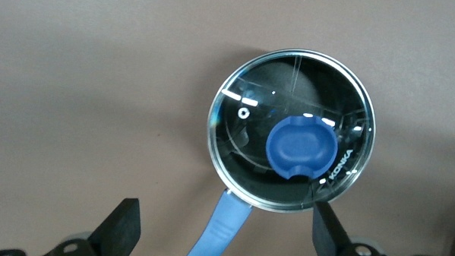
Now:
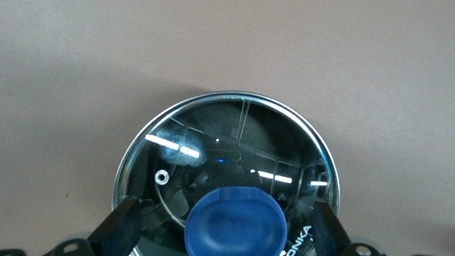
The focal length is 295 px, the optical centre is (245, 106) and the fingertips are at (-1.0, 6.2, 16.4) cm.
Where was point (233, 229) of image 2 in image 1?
[299, 146]
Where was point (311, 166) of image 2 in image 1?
[350, 114]
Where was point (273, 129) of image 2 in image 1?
[319, 82]
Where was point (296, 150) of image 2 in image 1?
[338, 100]
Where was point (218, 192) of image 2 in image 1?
[289, 119]
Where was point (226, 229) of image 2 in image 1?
[294, 146]
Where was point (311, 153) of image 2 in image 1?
[350, 102]
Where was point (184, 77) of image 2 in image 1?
[246, 41]
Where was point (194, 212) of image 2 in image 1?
[272, 133]
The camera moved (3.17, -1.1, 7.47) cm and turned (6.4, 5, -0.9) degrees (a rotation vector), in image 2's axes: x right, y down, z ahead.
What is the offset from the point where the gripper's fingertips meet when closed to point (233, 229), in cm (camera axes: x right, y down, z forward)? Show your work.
In image 1: (299, 146)
Lens distortion: small
With the camera's turn undone = (299, 146) rotated by (-6.4, -5, 0.9) degrees = (273, 180)
Shift in y = 180 − 229 = -49 px
Pixels from centre = 180 − 106 = 74 px
Depth = (focal length × move down − pixels from centre × move ahead) ÷ shift = (295 × (-1.1) − 74 × 7.47) ÷ (-49) = (-324.5 − 552.78) ÷ (-49) = -877.28 ÷ (-49) = 17.9 cm
Right of the camera = (x − centre x) × depth ÷ focal length = (233 − 245) × 17.9 ÷ 295 = -0.7 cm
Down from the camera = (y − centre y) × depth ÷ focal length = (229 − 106) × 17.9 ÷ 295 = 7.5 cm
Offset = (right, down, depth) − fingertips = (-0.7, 7.5, 17.9) − (-1.0, 6.2, 16.4) = (0.3, 1.3, 1.5) cm
Would closing now pinch that exact spot? maybe
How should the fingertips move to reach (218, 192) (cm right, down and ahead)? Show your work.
In image 1: (289, 119)
Lens distortion: small
With the camera's turn undone = (289, 119) rotated by (-6.4, -5, 0.9) degrees = (263, 153)
Shift in x = 263 − 218 = 45 px
Pixels from centre = 263 − 245 = 18 px
Depth = (focal length × move right − pixels from centre × move ahead) ÷ shift = (295 × 3.17 − 18 × 7.47) ÷ 45 = (935.15 − 134.46) ÷ 45 = 800.69 ÷ 45 = 17.8 cm
Right of the camera = (x − centre x) × depth ÷ focal length = (218 − 245) × 17.8 ÷ 295 = -1.6 cm
Down from the camera = (y − centre y) × depth ÷ focal length = (192 − 106) × 17.8 ÷ 295 = 5.2 cm
Offset = (right, down, depth) − fingertips = (-1.6, 5.2, 17.8) − (-1.0, 6.2, 16.4) = (-0.6, -1.0, 1.4) cm
Would closing now pinch that exact spot? maybe
